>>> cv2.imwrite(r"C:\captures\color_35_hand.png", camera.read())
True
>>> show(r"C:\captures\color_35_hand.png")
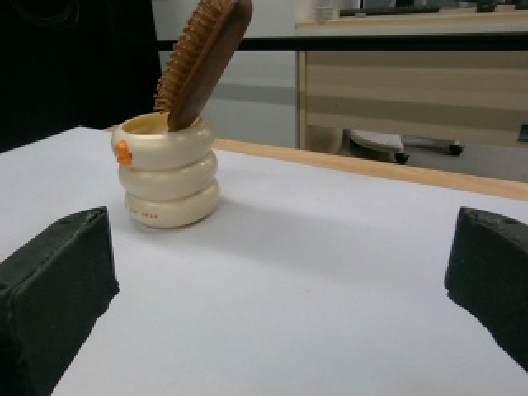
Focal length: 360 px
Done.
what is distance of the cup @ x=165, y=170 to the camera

Around 0.331 m.

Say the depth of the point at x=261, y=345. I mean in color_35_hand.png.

I'd estimate 0.233 m.

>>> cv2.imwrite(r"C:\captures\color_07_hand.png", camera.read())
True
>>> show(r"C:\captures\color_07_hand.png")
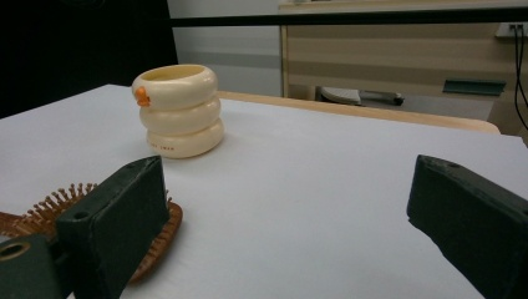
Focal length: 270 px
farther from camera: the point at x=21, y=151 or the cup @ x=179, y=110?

That would be the point at x=21, y=151.

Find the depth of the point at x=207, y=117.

About 0.328 m from the camera.

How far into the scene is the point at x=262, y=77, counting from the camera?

The depth is 1.592 m.

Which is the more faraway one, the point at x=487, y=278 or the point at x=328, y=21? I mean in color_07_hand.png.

The point at x=328, y=21 is further.

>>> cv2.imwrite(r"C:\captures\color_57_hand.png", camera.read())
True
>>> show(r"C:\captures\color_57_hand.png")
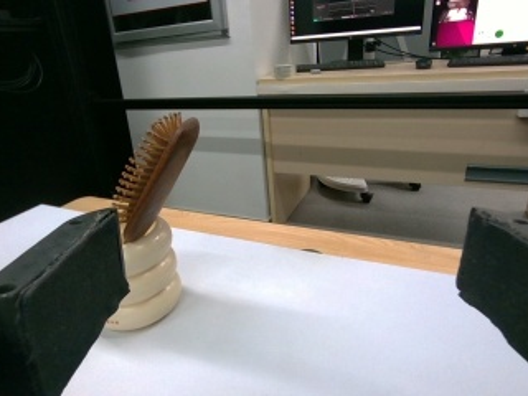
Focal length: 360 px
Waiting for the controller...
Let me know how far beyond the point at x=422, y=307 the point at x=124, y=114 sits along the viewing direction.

Looks like 1.133 m.

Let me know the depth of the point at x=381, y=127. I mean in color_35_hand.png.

Around 1.466 m.

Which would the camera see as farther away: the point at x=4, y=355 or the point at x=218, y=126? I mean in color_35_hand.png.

Farther: the point at x=218, y=126

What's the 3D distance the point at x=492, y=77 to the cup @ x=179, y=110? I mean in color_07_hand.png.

It comes to 1.367 m.

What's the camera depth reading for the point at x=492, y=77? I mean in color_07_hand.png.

Approximately 1.132 m.

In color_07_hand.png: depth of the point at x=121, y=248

I'd estimate 0.067 m.

